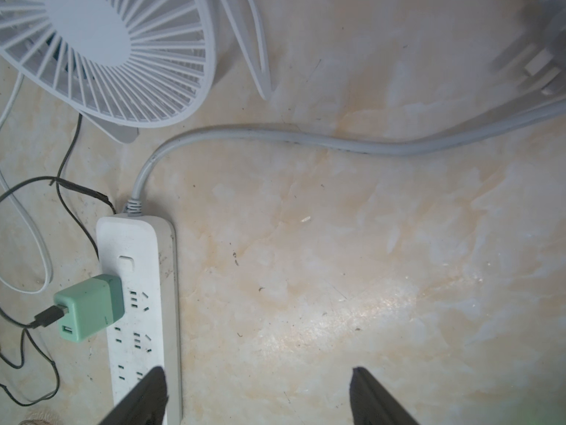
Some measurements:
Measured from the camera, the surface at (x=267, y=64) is 18.2 cm away.
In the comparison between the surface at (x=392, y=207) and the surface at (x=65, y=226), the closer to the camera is the surface at (x=392, y=207).
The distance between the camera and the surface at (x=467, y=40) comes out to 15.8 cm.
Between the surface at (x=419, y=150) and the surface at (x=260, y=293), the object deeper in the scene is the surface at (x=260, y=293).
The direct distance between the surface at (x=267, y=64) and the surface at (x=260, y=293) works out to 16.9 cm.
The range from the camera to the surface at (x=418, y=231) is 17.8 cm.
